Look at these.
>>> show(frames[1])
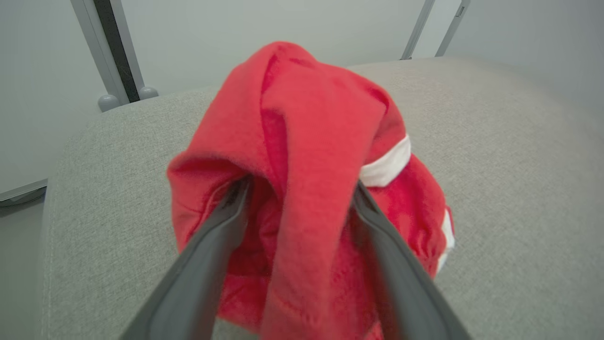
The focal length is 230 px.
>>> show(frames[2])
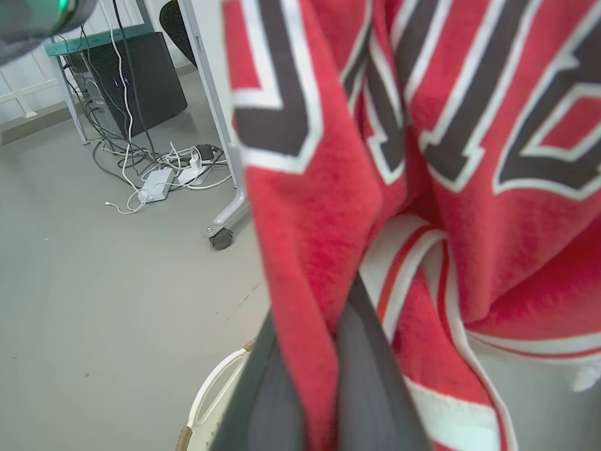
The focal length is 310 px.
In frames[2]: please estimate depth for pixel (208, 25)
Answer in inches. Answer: 27.1 in
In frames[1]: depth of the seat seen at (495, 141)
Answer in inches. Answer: 11.4 in
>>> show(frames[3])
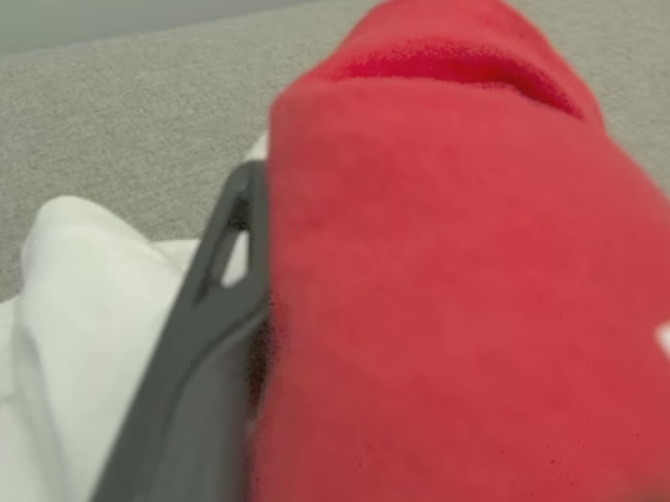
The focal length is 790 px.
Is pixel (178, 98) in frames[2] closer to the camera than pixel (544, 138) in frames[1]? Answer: no
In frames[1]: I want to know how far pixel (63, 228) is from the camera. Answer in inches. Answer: 6.8 in
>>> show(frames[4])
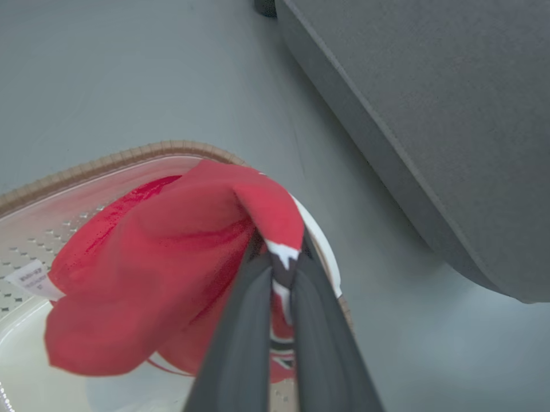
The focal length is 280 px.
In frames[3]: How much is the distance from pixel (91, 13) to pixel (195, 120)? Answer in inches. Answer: 16.0 in
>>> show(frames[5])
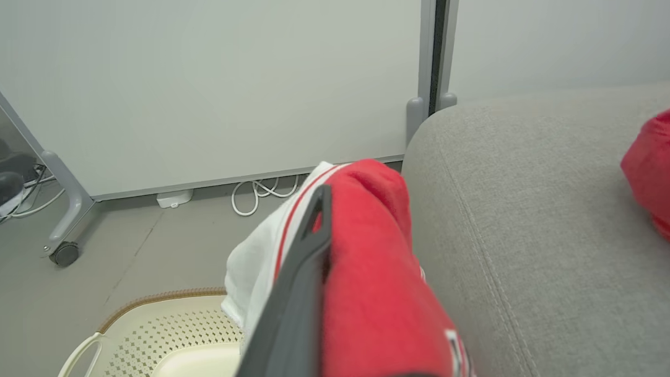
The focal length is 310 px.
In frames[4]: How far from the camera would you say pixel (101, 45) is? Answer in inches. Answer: 16.4 in
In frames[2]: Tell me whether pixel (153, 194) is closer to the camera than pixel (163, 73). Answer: yes
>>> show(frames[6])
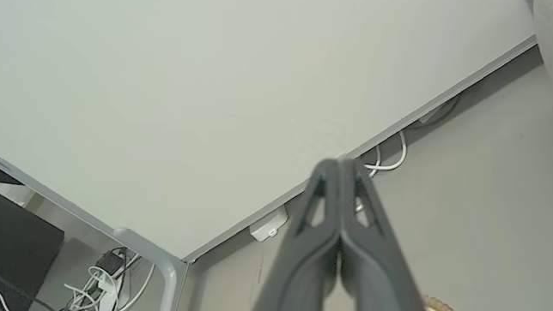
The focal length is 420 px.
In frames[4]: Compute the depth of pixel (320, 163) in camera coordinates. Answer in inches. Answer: 18.1 in
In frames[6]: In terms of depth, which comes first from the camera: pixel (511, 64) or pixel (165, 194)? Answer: pixel (511, 64)
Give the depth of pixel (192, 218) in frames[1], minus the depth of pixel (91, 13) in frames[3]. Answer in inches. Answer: -22.0 in
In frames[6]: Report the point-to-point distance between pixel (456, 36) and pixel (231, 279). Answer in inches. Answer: 28.3 in
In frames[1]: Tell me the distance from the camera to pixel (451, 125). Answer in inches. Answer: 11.9 in
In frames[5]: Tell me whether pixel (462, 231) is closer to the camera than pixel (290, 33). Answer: yes
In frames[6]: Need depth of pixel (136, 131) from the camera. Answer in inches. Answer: 32.8 in
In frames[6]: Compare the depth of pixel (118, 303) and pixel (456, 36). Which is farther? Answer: pixel (118, 303)
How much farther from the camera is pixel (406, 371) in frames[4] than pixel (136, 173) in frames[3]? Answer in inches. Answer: 3.9 in
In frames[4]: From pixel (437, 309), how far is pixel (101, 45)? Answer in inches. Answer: 25.8 in
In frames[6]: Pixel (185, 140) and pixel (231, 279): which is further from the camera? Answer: pixel (231, 279)
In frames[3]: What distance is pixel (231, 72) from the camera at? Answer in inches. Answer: 13.6 in
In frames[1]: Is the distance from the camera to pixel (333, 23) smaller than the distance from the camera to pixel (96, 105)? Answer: no
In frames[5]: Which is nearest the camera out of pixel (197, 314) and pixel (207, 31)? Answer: pixel (197, 314)
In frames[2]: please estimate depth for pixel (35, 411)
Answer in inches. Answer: 24.0 in
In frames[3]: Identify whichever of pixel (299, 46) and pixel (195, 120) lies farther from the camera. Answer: pixel (299, 46)
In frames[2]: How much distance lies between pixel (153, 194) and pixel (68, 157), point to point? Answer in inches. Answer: 33.3 in
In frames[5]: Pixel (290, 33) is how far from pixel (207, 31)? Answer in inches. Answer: 6.7 in
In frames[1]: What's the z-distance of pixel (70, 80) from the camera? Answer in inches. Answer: 16.9 in
